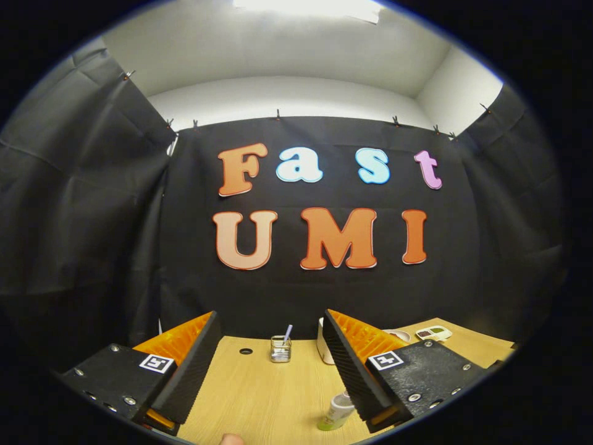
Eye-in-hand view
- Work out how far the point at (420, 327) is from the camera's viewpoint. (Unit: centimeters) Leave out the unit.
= 75.5
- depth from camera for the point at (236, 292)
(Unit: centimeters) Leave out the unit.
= 83.7
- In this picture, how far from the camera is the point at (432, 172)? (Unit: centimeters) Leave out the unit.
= 107.1
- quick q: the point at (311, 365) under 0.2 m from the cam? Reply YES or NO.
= NO
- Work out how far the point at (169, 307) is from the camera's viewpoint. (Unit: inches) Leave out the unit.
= 31.0
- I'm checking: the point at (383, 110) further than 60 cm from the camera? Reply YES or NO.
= YES
